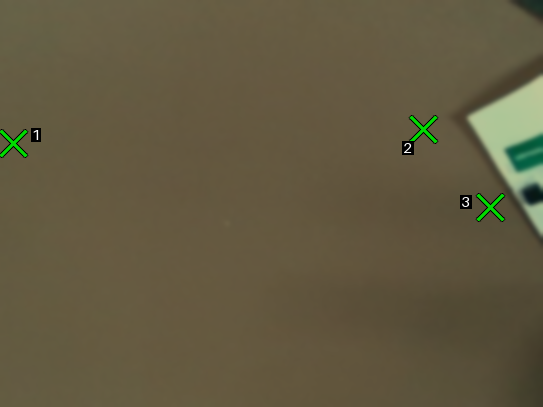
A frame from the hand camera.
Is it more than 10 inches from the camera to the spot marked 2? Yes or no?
Yes
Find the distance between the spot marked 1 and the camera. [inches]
~21.0 inches
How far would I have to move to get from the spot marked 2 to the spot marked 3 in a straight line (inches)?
~3.4 inches
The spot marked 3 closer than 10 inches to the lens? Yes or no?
No
